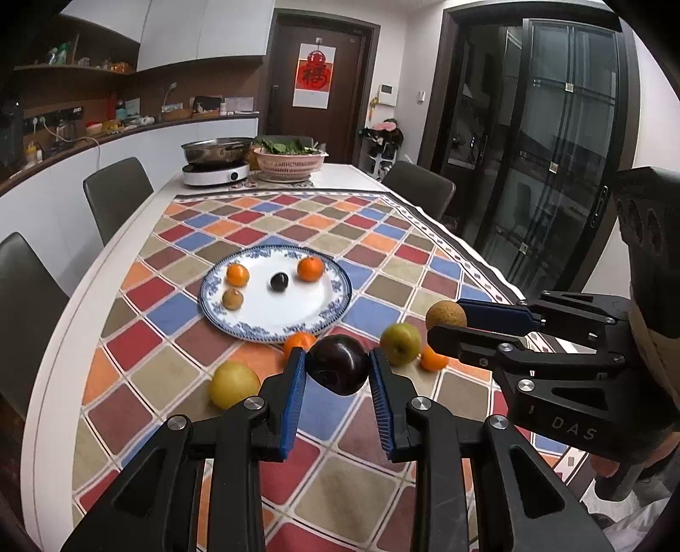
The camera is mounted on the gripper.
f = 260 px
At what distance from the camera does point 374,426 appear? approx. 22.9 cm
In this picture, how far from the camera is point 175,209? approx. 58.6 cm
Estimate depth: point 361,206. approx. 72.0 cm
What's the z-distance of point 513,160 from the camera? approx. 113.3 cm
